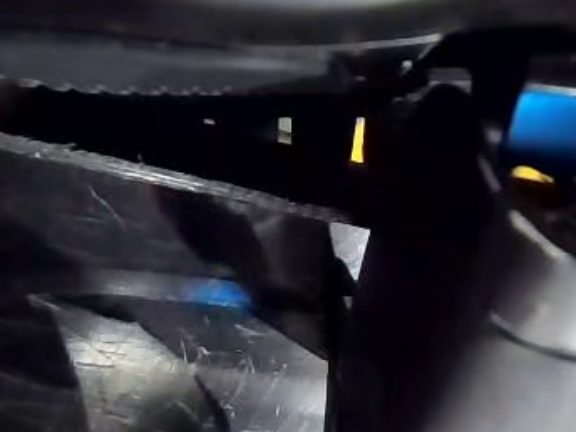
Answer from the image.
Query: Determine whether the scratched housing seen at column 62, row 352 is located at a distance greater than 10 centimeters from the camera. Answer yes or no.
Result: yes
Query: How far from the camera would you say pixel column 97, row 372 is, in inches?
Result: roughly 6 inches
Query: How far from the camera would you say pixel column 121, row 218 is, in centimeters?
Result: roughly 12 centimeters
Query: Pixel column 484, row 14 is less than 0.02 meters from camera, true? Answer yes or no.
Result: no
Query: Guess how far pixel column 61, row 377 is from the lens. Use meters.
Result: roughly 0.15 meters
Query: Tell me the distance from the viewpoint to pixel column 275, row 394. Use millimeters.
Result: roughly 149 millimeters
